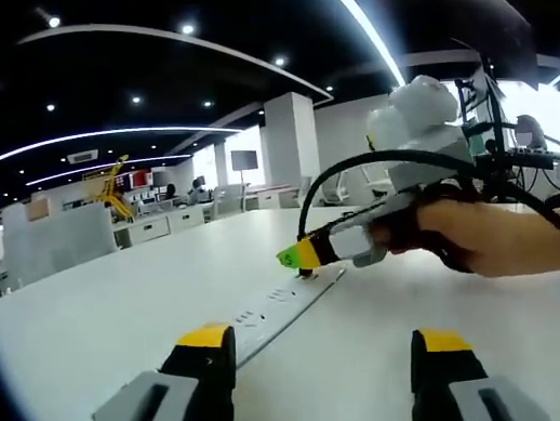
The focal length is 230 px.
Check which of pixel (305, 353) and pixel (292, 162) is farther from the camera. pixel (292, 162)
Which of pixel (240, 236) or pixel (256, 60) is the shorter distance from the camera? pixel (240, 236)
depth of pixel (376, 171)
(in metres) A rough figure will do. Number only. 4.3
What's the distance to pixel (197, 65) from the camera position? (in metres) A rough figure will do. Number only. 2.6
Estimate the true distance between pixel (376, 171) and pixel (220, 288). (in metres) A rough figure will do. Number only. 4.6
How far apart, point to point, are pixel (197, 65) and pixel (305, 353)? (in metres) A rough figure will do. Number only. 3.5
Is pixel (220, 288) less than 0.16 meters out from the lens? no
